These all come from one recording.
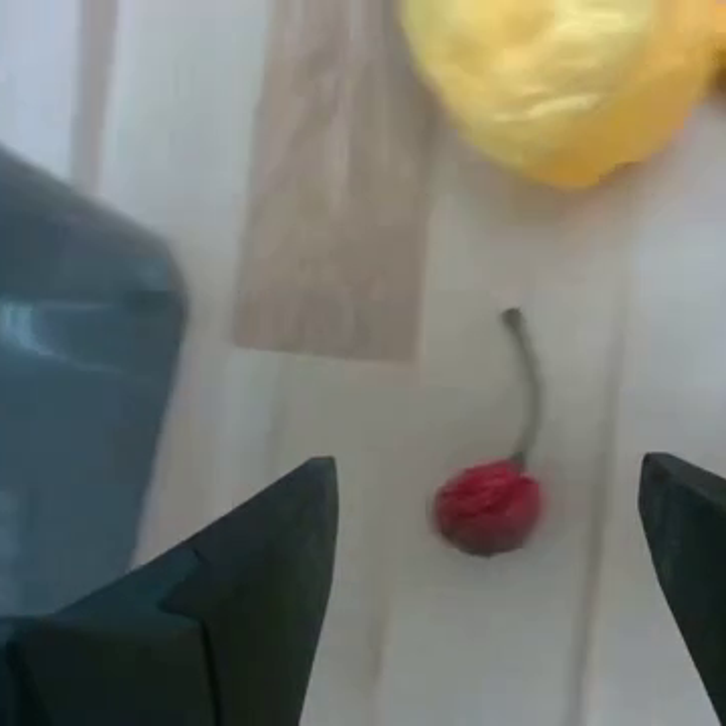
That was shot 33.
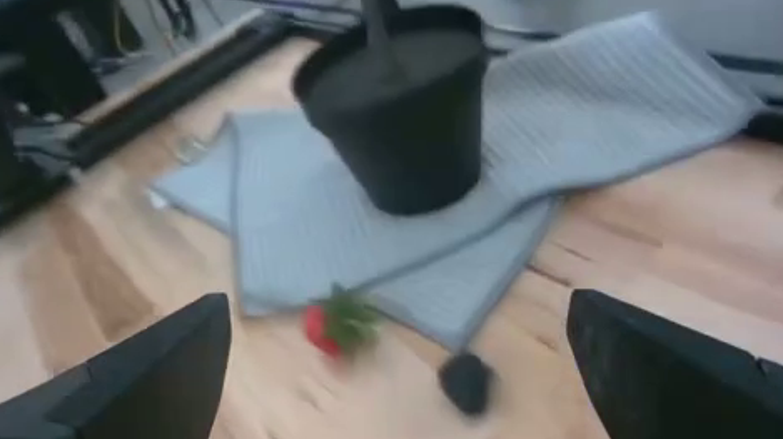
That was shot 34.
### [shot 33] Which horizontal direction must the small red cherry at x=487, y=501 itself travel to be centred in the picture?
Left

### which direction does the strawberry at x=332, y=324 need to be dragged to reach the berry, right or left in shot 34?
Right

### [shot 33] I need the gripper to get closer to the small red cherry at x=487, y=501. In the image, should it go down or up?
Down

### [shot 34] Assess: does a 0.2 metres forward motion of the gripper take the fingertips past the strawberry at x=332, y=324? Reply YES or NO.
YES

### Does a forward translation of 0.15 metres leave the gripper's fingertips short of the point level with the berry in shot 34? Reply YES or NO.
NO

